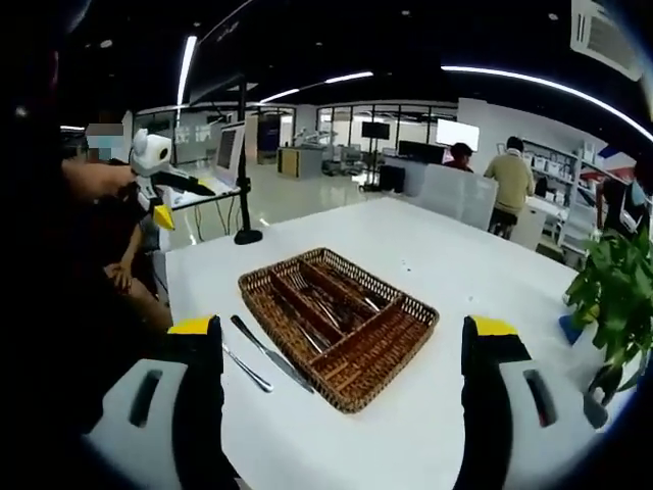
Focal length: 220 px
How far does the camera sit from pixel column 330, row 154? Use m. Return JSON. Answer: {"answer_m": 5.564}
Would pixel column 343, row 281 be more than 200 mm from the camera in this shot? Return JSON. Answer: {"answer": true}
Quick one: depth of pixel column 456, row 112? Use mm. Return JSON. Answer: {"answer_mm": 4307}
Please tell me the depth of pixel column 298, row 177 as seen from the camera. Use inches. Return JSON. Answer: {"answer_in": 198.9}
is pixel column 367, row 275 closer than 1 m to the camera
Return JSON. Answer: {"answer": true}
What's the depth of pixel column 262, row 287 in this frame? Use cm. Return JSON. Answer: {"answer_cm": 47.5}
